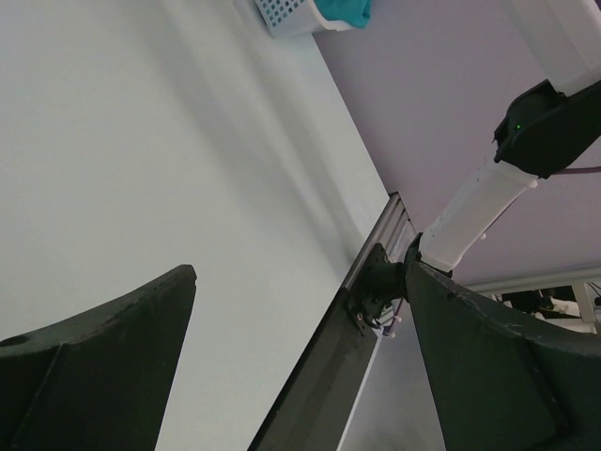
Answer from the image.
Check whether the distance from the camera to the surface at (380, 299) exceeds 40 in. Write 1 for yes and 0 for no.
0
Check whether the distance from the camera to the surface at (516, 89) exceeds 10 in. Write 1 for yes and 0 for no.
1
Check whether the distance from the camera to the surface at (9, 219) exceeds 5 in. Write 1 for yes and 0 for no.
1
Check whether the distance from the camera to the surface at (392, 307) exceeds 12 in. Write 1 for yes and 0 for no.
1
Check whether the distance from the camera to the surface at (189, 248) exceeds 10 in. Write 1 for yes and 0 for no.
1
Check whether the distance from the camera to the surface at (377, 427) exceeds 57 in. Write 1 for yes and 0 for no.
0
